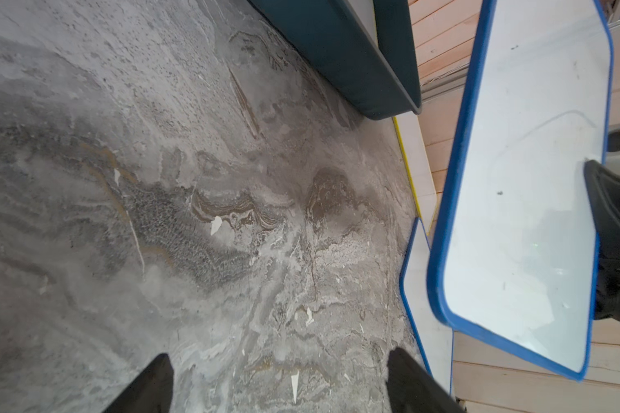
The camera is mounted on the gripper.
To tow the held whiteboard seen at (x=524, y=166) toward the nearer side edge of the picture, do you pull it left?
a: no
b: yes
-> a
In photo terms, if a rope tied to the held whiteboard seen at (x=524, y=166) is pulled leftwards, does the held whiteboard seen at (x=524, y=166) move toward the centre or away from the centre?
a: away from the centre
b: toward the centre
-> b
